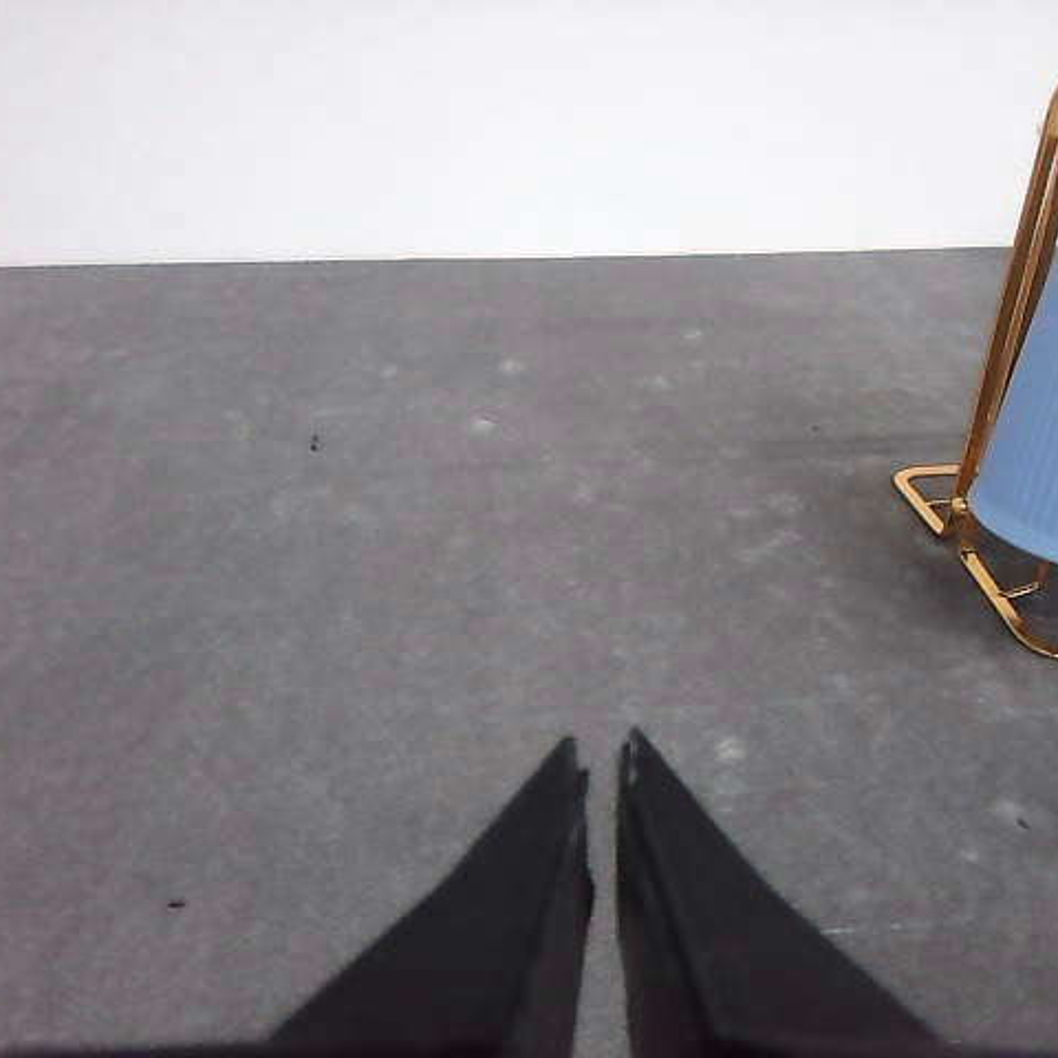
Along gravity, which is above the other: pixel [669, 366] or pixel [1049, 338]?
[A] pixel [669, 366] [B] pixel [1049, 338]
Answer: B
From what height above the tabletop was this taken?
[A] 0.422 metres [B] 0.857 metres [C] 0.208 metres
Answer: C
